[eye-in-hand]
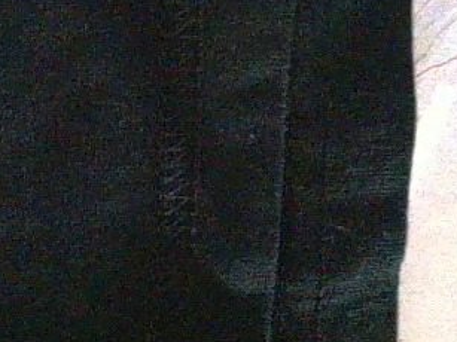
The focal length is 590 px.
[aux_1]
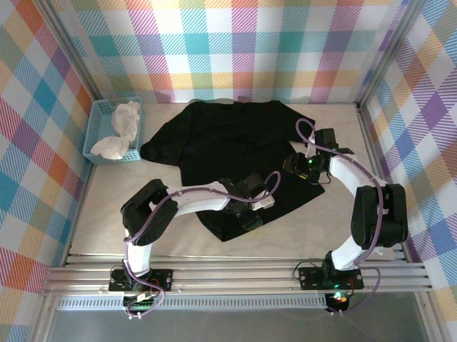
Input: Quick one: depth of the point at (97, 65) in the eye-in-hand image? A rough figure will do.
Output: 4 inches
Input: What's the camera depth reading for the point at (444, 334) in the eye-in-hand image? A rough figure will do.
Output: 4 inches
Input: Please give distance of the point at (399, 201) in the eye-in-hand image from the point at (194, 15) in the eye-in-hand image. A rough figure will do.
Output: 2 inches
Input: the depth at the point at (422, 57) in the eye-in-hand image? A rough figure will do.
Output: 4 inches
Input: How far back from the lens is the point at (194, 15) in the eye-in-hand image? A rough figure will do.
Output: 4 inches
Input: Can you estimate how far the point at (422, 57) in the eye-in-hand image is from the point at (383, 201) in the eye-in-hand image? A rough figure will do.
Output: 1 inch
